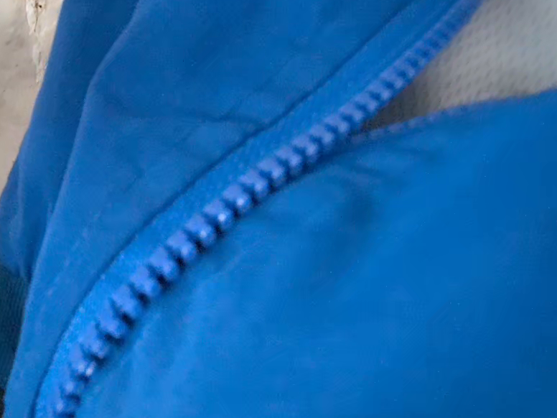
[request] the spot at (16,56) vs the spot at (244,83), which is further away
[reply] the spot at (16,56)
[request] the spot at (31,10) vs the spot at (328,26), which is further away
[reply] the spot at (31,10)
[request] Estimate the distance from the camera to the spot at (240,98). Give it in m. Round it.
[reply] approx. 0.09 metres
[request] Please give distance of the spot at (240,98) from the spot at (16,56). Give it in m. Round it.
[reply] approx. 0.21 metres
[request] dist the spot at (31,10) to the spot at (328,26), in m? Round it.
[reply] approx. 0.21 metres
